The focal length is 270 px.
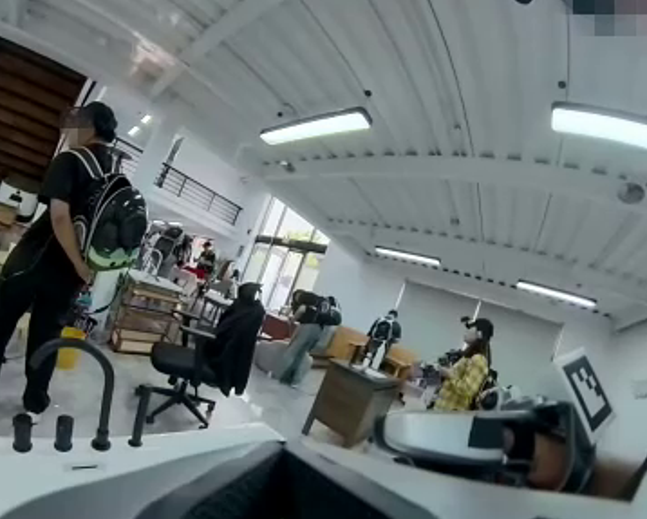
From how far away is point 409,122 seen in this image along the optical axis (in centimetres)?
176.0

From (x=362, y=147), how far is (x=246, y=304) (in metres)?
1.562

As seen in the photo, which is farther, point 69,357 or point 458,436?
point 69,357

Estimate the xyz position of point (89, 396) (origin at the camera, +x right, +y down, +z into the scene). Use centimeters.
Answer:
(-120.8, 68.1, 98.3)

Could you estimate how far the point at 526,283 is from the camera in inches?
105.89

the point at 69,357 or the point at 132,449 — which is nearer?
the point at 132,449

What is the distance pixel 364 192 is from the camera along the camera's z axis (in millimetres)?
2956

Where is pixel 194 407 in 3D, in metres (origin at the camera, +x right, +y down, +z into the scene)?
(-0.695, 0.801, 1.234)

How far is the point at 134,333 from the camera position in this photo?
185.1 centimetres

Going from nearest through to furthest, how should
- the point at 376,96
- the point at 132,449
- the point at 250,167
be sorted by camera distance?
1. the point at 132,449
2. the point at 376,96
3. the point at 250,167

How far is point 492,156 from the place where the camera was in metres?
1.715

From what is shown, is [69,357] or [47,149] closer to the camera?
[69,357]

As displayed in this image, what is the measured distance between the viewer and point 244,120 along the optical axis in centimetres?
230.9

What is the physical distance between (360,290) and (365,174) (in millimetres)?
2211

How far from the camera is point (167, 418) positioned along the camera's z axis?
1141 mm

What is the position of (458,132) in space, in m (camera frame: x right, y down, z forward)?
(0.857, -0.812, 1.666)

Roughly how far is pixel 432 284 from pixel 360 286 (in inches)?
41.56

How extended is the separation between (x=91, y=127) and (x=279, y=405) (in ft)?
7.167

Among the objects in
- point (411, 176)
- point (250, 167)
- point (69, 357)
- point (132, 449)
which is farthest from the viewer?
point (250, 167)

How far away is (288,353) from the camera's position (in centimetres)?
271.1

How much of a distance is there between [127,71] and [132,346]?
2265 millimetres

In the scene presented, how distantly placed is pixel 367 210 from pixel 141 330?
8.975ft

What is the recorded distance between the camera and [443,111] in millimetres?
1547
